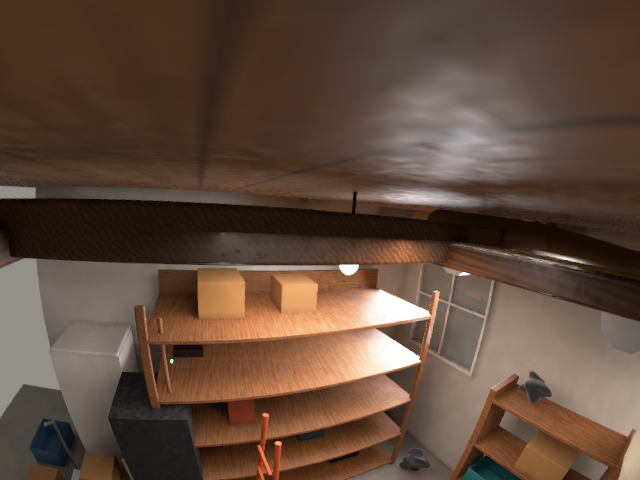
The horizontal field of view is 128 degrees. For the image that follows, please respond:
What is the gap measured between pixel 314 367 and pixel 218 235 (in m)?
1.732

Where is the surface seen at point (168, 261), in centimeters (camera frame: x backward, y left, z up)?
(-66.7, 38.9, -5.5)

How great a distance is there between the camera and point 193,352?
178.5 cm

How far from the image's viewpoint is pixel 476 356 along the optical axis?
87.73 inches

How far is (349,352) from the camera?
239.6cm

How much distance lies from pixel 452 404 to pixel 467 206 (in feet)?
7.343

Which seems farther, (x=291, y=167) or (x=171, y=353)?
(x=171, y=353)

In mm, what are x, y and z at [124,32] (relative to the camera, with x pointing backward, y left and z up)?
(-102, 107, 114)

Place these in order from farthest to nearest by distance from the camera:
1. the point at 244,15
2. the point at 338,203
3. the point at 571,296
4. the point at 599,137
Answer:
the point at 338,203, the point at 571,296, the point at 599,137, the point at 244,15

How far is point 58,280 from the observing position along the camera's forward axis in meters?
1.822

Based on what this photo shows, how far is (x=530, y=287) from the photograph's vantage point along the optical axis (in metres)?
0.733

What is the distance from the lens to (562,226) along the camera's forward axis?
1613 mm

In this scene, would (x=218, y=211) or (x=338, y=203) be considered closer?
(x=218, y=211)

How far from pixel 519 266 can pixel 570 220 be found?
83.0cm

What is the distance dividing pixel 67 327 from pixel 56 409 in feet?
5.445

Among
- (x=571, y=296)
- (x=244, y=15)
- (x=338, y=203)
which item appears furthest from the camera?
(x=338, y=203)

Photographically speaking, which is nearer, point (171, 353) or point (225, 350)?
point (171, 353)

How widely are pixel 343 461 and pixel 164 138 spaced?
3243 millimetres

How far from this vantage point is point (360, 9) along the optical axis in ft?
0.325

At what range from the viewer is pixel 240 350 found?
88.34 inches

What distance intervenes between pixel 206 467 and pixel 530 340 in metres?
2.831

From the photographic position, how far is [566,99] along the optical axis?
126mm

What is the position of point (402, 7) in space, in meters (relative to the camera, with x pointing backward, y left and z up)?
(-0.093, -0.036, 0.101)
